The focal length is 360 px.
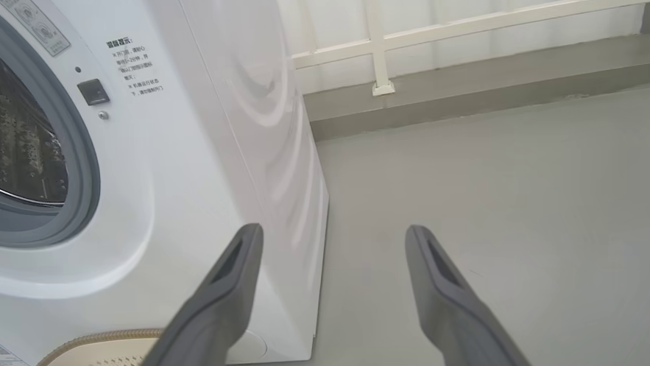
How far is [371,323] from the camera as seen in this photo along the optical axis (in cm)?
59.9

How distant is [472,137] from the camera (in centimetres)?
101.7

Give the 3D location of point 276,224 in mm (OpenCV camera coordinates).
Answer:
(-65, 56, 474)

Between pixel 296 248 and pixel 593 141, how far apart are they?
0.797 meters

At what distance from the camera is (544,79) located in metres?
1.054

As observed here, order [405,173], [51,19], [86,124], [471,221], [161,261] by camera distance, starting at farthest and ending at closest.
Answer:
[405,173], [471,221], [161,261], [86,124], [51,19]

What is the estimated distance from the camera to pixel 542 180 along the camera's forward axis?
80.3 centimetres

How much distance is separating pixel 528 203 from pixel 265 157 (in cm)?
57.9

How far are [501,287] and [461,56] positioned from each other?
94.4cm

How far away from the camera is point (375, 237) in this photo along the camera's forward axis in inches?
30.40

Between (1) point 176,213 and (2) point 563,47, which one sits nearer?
(1) point 176,213

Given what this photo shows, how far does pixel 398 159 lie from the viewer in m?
1.013

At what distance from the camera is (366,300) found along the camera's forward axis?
2.101ft

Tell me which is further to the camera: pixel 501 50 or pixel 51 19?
pixel 501 50

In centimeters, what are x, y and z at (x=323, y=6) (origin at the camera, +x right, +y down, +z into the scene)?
(-0.6, -55.8, 117.7)

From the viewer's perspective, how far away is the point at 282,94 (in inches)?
24.09

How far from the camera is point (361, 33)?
1210mm

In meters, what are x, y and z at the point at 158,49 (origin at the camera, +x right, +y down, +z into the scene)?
(-0.133, -0.106, 0.292)

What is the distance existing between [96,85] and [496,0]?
45.51 inches

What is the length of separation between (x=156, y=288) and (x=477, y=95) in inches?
39.46

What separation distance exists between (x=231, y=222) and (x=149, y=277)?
0.511ft

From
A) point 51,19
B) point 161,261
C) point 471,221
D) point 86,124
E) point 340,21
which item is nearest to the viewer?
point 51,19

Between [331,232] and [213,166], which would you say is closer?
[213,166]
